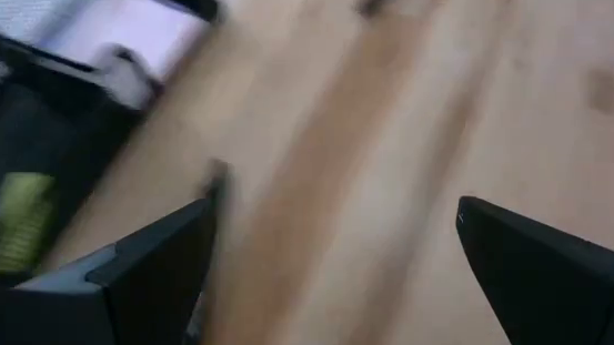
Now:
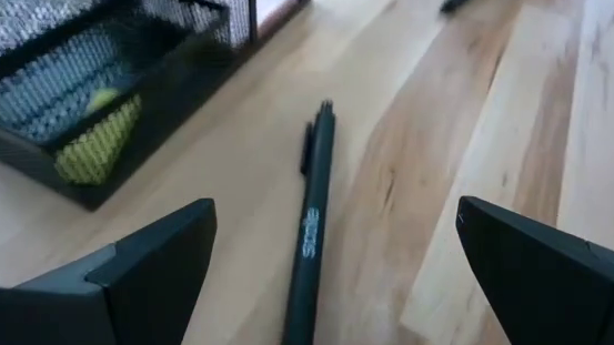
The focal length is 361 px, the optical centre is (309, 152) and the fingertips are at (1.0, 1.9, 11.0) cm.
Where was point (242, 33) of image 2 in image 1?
[141, 94]
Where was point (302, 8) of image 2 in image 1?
[215, 26]
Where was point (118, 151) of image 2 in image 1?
[39, 240]
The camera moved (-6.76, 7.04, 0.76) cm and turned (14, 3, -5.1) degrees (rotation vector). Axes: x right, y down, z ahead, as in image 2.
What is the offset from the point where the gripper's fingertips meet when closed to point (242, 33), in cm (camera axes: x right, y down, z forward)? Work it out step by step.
In image 1: (141, 94)
Lens distortion: small
Corrected for the turn = (141, 94) rotated by (-14, -3, 5.1) degrees = (122, 167)
Shift in y = 167 - 33 = 134 px
Pixels from centre = 167 - 152 = 15 px
Depth = (focal length * move down - pixels from centre * move ahead) / shift = (361 * 7.04 - 15 * 0.76) / 134 = (2541.44 - 11.4) / 134 = 2530.04 / 134 = 18.9 cm
Right of the camera = (x - centre x) * depth / focal length = (242 - 309) * 18.9 / 361 = -3.5 cm
Down from the camera = (y - centre y) * depth / focal length = (33 - 152) * 18.9 / 361 = -6.2 cm
Offset = (right, down, depth) - fingertips = (-3.5, -6.2, 18.9) - (1.0, 1.9, 11.0) = (-4.5, -8.1, 7.9) cm
Between the fingers? no
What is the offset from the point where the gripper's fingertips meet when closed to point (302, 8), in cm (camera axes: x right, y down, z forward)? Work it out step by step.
In image 1: (215, 26)
Lens distortion: small
Corrected for the turn = (215, 26) rotated by (-14, -3, 5.1) degrees = (208, 110)
Shift in y = 110 - 8 = 102 px
Pixels from centre = 110 - 152 = -42 px
Depth = (focal length * move down - pixels from centre * move ahead) / shift = (361 * 7.04 - (-42) * 0.76) / 102 = (2541.44 - (-31.92)) / 102 = 2573.36 / 102 = 25.2 cm
Right of the camera = (x - centre x) * depth / focal length = (302 - 309) * 25.2 / 361 = -0.5 cm
Down from the camera = (y - centre y) * depth / focal length = (8 - 152) * 25.2 / 361 = -10.1 cm
Offset = (right, down, depth) - fingertips = (-0.5, -10.1, 25.2) - (1.0, 1.9, 11.0) = (-1.5, -12.0, 14.2) cm
Between the fingers? no
